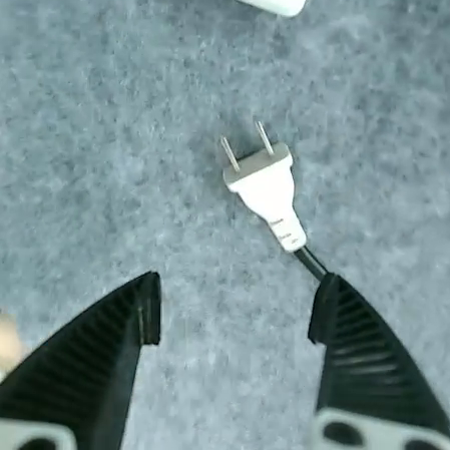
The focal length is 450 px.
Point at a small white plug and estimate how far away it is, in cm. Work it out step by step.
Pixel: (261, 176)
Edges: (237, 193), (293, 183)
Size in the image = sqrt((293 - 237)**2 + (193 - 183)**2) = 57 px
True size ~ 2.3 cm
Depth = focal length * true size / size in the image = 450 * 2.3 / 57 = 18.2 cm
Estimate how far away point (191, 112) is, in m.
0.169
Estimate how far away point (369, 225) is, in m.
0.193
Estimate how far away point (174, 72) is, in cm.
16.3
